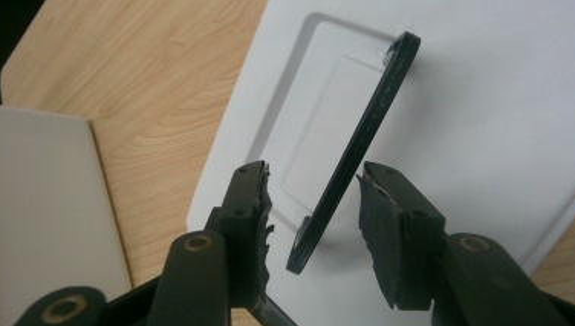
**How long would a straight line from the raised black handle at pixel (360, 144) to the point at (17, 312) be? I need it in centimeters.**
Estimated: 28.7 cm.

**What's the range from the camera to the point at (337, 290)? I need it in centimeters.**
Close to 17.0 cm.

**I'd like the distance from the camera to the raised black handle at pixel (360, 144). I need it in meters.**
Its depth is about 0.111 m.

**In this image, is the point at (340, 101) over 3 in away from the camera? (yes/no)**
yes

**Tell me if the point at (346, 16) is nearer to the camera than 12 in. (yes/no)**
yes

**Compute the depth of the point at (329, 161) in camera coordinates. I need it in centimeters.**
The camera is 17.8 cm from the point at (329, 161).

